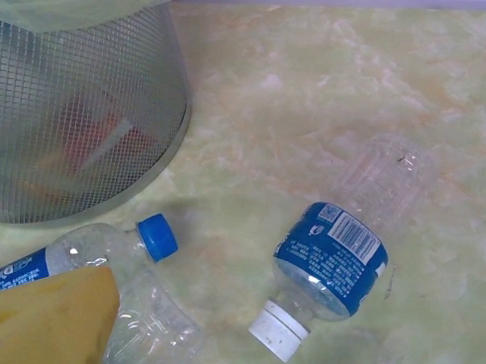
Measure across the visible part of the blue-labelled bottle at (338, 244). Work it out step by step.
Actual size ≈ 5.9 cm
Edges: (302, 216), (378, 275)
Apparent size = √((378 − 302)² + (275 − 216)²) = 96 px
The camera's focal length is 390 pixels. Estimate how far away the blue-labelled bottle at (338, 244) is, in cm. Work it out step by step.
Depth = focal length × actual size ÷ apparent size = 390 × 5.9 ÷ 96 = 24.0 cm
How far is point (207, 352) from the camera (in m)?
0.253
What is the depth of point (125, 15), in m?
0.208
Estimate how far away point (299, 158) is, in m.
0.333
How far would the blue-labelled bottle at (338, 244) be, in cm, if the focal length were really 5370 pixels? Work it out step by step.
Depth = focal length × actual size ÷ apparent size = 5370 × 5.9 ÷ 96 = 330.0 cm
